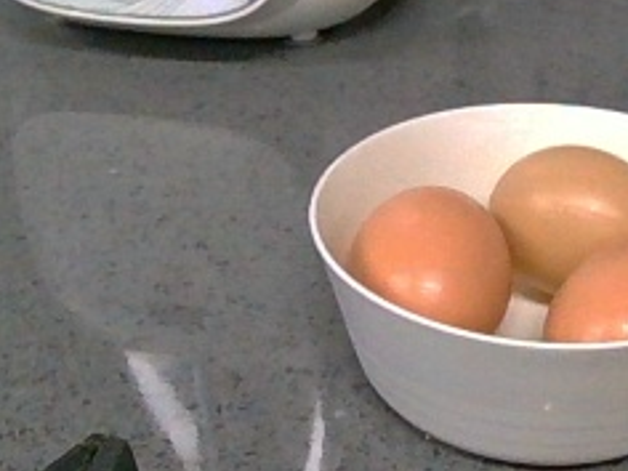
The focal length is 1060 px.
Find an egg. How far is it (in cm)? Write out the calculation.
Location: (429, 251)
Edge pixels: (364, 220), (508, 282)
Size in the image = √((508 − 364)² + (282 − 220)²) = 157 px
Real size ≈ 4.0 cm
Depth = focal length × real size / size in the image = 1060 × 4.0 / 157 = 27.0 cm
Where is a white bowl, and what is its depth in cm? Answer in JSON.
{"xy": [512, 397], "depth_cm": 22.8}
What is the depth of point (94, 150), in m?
0.389
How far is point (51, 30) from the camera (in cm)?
49.4
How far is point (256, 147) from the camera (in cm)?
39.3
